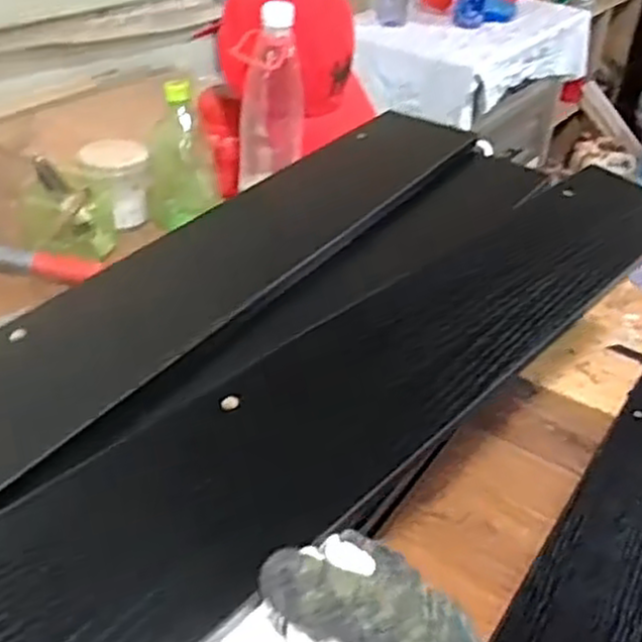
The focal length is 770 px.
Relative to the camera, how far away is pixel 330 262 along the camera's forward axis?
538mm

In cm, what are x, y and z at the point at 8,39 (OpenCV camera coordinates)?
(-49.2, -44.3, 120.6)

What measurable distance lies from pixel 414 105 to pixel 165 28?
0.52 m

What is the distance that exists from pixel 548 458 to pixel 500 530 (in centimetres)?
10.0

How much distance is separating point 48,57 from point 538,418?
997 mm

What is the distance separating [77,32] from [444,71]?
27.51 inches

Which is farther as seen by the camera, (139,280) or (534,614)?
(139,280)

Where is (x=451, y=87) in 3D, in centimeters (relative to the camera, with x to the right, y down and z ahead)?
(26.2, -46.9, 153.3)

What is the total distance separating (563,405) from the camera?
0.74 meters

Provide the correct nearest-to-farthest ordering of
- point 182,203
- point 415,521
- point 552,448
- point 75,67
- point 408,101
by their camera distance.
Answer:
point 415,521 < point 552,448 < point 182,203 < point 75,67 < point 408,101

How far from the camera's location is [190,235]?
66.1 cm

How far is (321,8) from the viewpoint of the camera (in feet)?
2.83

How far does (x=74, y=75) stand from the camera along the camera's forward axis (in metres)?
1.30

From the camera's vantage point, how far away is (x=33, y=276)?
0.82 metres

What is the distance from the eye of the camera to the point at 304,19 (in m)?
0.86

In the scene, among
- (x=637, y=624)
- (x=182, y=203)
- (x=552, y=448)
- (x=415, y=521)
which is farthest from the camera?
(x=182, y=203)

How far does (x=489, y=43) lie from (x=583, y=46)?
1.905 feet

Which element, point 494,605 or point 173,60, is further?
point 173,60

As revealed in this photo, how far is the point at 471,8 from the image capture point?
173.3 centimetres

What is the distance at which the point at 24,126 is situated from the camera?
3.904ft

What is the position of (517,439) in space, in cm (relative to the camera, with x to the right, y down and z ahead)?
(17.9, 10.8, 70.9)

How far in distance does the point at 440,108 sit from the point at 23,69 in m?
0.79

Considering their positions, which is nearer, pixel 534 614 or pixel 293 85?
pixel 534 614
